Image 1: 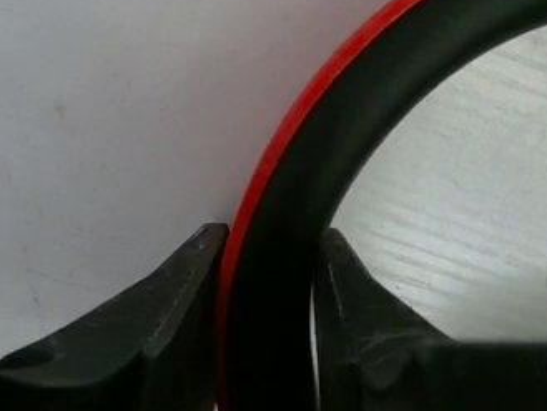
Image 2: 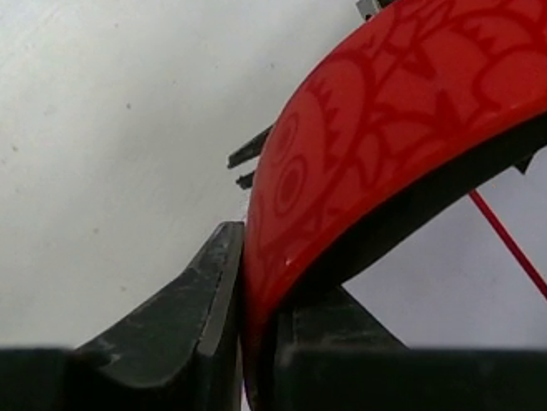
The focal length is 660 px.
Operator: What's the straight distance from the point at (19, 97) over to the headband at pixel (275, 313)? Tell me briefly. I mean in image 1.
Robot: Around 0.072 metres.
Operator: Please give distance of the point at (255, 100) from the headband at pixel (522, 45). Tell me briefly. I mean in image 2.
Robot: ~0.356 metres
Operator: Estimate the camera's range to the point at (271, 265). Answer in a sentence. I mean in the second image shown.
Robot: I'd estimate 0.094 metres.
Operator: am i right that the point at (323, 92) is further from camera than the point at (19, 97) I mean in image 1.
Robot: No
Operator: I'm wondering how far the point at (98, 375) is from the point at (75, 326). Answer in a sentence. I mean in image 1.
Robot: They're about 0.024 metres apart.
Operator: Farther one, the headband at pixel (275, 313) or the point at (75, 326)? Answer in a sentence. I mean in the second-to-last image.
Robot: The headband at pixel (275, 313) is farther.
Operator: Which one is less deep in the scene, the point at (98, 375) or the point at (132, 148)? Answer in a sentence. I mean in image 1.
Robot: The point at (98, 375) is the nearer one.
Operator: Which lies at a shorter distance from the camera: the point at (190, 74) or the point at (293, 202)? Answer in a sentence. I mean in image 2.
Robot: The nearer one is the point at (293, 202).
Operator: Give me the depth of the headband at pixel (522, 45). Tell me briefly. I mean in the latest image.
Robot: Approximately 0.077 metres.
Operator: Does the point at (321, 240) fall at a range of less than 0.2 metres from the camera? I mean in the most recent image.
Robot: Yes
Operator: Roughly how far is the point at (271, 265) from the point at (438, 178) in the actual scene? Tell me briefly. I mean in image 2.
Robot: Close to 0.026 metres.
